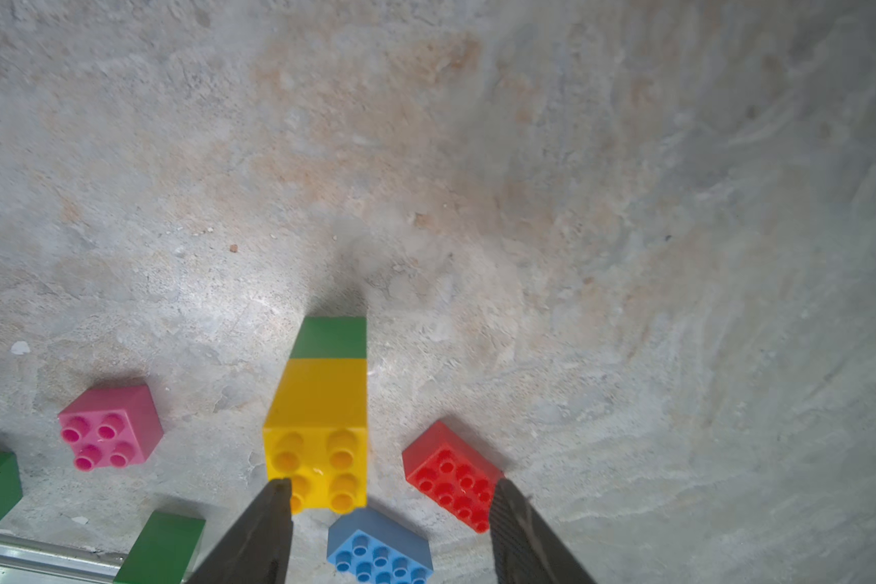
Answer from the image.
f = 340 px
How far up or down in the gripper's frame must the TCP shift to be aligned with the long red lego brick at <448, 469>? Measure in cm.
In the tool frame, the vertical correction needed to align with the long red lego brick at <448, 469> is 7.7 centimeters down.

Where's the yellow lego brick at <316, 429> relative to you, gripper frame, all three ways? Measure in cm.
Estimate: 2.3 centimeters left, 0.8 centimeters up and 1.3 centimeters forward.

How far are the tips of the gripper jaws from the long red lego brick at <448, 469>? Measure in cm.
The fingertips are 10.7 centimeters from the long red lego brick at <448, 469>.

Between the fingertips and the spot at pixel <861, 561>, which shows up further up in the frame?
The fingertips are further up in the frame.

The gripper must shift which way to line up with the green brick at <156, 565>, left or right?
Left.

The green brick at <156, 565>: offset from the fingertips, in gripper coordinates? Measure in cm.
In the end effector's own frame, reaching the green brick at <156, 565> takes a move of 12.9 centimeters left, 12.0 centimeters down and 4.4 centimeters forward.

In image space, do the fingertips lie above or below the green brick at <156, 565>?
The fingertips appear above the green brick at <156, 565> in the picture.

